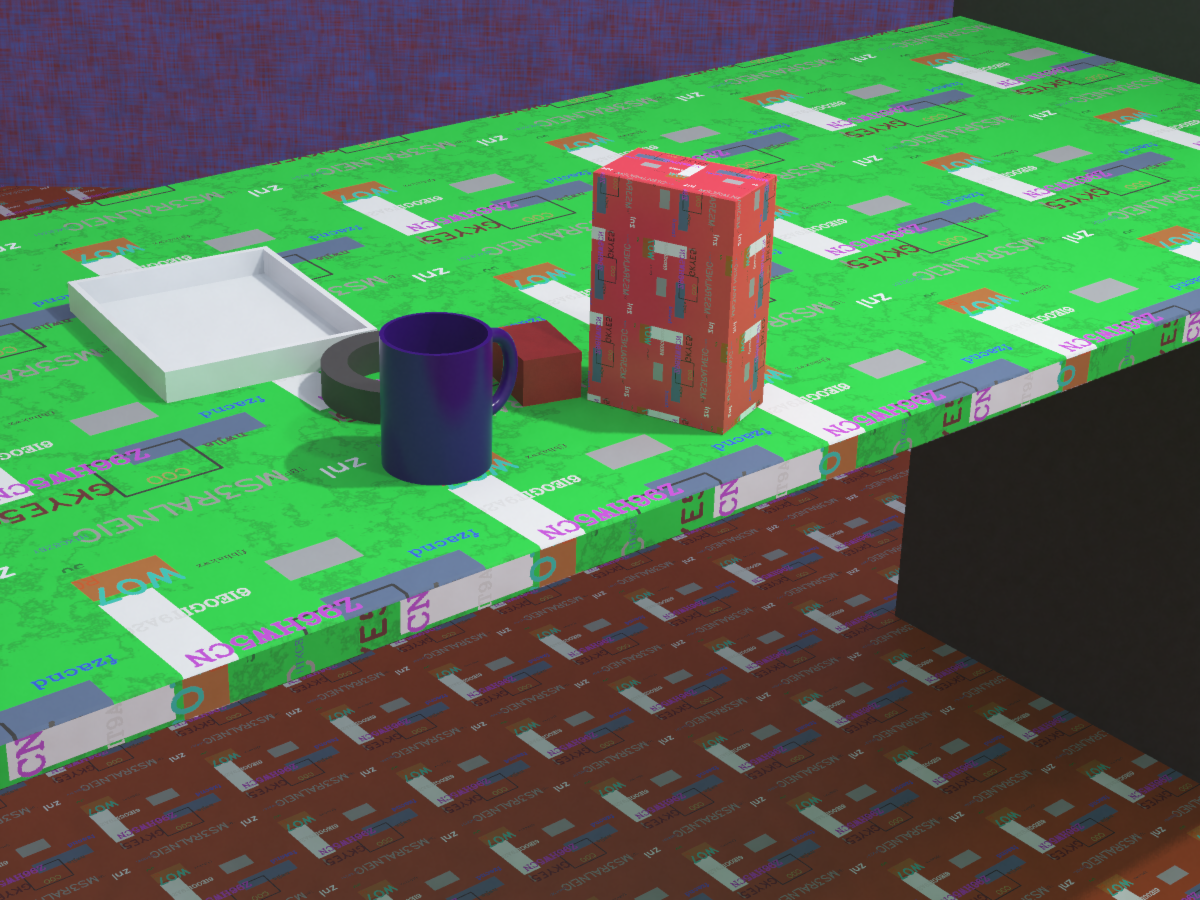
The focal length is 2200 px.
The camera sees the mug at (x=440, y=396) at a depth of 140 centimeters.
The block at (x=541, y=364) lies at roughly 153 centimeters from the camera.
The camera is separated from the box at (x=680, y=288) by 147 centimeters.
